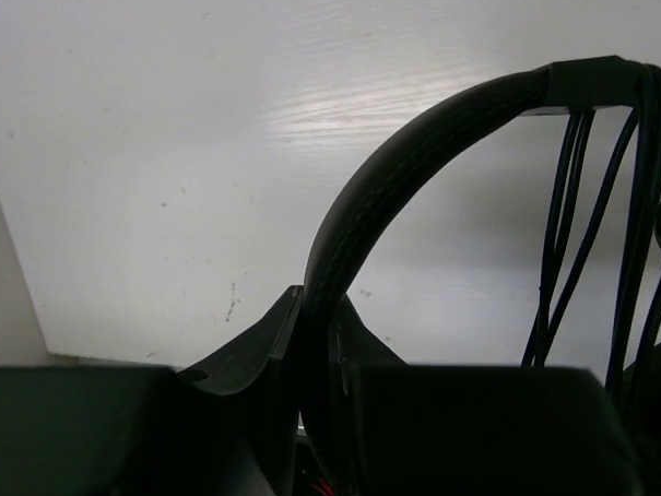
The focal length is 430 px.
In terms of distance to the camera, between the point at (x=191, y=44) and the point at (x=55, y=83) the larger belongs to the point at (x=55, y=83).
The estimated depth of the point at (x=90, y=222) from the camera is 40.9 centimetres.
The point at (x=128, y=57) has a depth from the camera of 34.3 centimetres.
